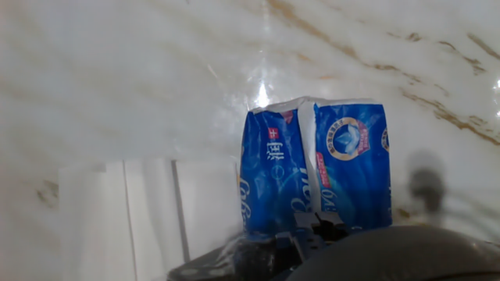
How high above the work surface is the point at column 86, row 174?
0.000m

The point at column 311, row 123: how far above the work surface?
0.047m

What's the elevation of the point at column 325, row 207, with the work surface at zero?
0.047m

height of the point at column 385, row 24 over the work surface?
0.000m

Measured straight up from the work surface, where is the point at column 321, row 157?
0.045m

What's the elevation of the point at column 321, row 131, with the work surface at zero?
0.046m

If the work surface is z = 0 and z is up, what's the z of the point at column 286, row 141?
0.037m

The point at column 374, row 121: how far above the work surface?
0.041m

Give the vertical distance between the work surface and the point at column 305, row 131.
0.048m

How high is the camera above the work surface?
0.289m

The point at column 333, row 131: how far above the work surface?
0.045m

